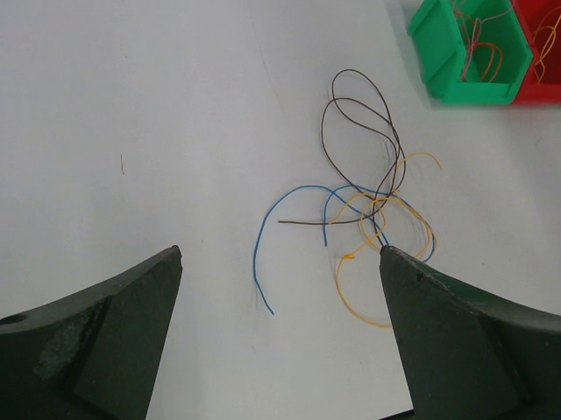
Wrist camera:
The surface at (67, 318) vs the surface at (330, 94): is the first one nearer the camera? Answer: Yep.
What distance separates the surface at (13, 309) from the camera? Measure in centimeters. Answer in a sentence. Answer: Measured from the camera, the surface at (13, 309) is 31.5cm away.
What's the depth of the surface at (465, 145) in this frame? Measure in centimeters. Answer in a sentence. Answer: Relative to the camera, the surface at (465, 145) sits at a depth of 49.3cm.
Can you tell how far the surface at (301, 247) is from the camera? Measure in centimeters. Answer in a sentence. Answer: In this image, the depth of the surface at (301, 247) is roughly 39.3cm.
